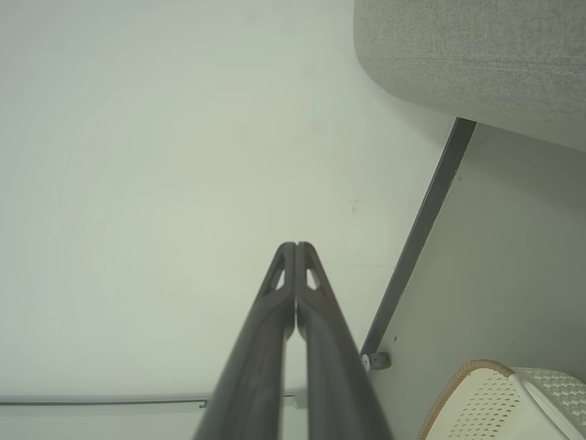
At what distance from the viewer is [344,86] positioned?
1.755ft

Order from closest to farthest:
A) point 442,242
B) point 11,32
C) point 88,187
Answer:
point 11,32
point 88,187
point 442,242

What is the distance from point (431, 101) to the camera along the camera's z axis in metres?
0.332

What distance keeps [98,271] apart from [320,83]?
58.1 cm

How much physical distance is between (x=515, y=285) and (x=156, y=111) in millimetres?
683

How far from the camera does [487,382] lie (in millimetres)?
386

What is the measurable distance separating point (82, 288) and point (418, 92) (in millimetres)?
729

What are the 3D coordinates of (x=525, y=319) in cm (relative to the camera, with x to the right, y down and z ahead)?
(39.2, 16.6, 45.9)

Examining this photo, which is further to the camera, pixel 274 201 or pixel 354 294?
pixel 354 294

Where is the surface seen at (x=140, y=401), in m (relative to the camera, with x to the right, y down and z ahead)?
(-0.444, 0.525, 0.826)

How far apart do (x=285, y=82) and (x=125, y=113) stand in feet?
0.879

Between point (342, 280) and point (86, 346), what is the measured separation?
655mm

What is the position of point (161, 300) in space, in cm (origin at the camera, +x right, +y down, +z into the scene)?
(-30.8, 18.9, 69.3)

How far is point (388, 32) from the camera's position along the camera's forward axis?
0.310 metres

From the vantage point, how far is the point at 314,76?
1.707ft

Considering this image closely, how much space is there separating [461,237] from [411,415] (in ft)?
1.560

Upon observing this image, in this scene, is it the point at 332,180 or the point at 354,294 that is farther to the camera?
the point at 354,294

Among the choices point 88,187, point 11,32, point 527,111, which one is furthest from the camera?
point 88,187

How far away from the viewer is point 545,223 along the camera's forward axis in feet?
1.475

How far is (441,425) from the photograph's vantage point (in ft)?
1.443

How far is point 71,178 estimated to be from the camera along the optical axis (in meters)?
0.534

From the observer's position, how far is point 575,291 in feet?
1.281

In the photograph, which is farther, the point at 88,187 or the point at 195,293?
the point at 195,293
